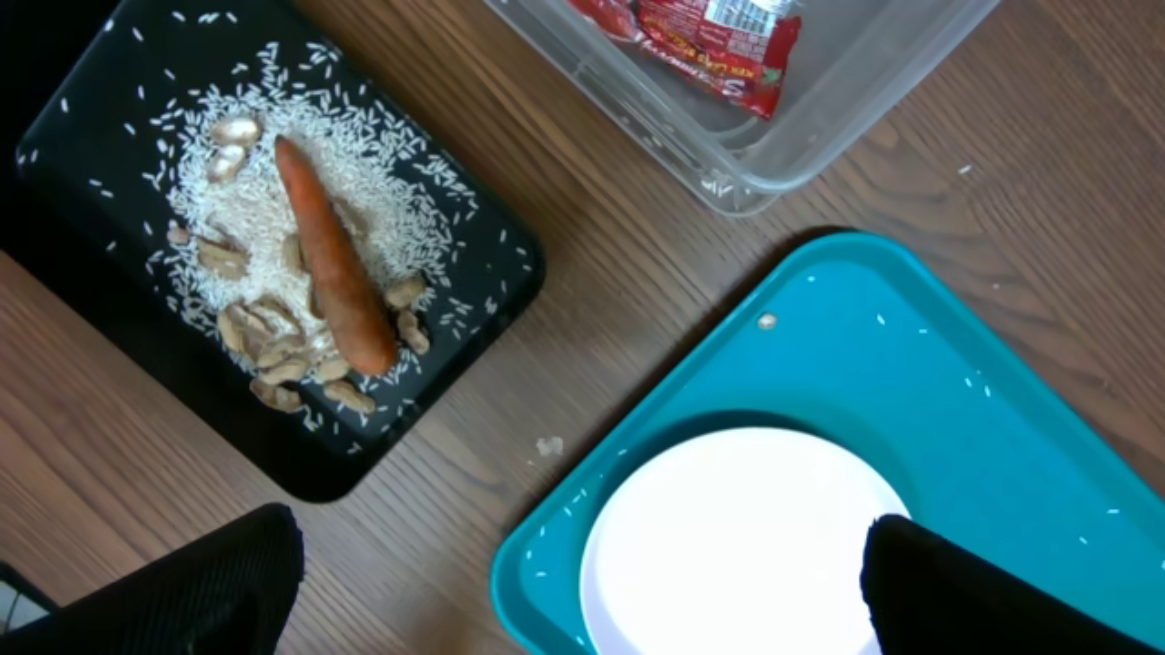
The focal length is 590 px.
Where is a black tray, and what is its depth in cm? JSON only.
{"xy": [485, 273], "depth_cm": 31.8}
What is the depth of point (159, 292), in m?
0.33
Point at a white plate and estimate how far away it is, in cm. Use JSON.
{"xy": [739, 544], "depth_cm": 33.3}
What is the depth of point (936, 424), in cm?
32.2
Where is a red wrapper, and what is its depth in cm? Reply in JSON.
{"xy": [701, 37], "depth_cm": 27.3}
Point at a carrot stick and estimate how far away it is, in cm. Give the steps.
Pixel: (332, 255)
Endpoints: (275, 154), (384, 372)
Apparent size = √((384 - 275)² + (372 - 154)²) = 244 px
Actual size ≈ 12.6 cm
Depth = focal length × actual size / apparent size = 590 × 12.6 / 244 = 30.5 cm
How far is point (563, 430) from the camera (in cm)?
33.4
